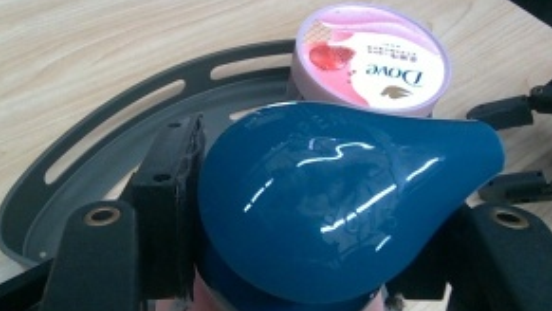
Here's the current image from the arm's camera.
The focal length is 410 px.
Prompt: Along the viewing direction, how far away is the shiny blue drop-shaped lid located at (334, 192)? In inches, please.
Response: 2.9 inches

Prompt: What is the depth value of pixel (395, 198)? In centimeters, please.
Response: 7.4 centimeters

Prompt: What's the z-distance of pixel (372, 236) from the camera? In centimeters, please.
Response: 7.2 centimeters

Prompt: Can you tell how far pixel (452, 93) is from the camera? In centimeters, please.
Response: 35.1 centimeters

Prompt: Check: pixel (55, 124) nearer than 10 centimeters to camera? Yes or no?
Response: no

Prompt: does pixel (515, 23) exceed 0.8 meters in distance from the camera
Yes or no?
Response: no

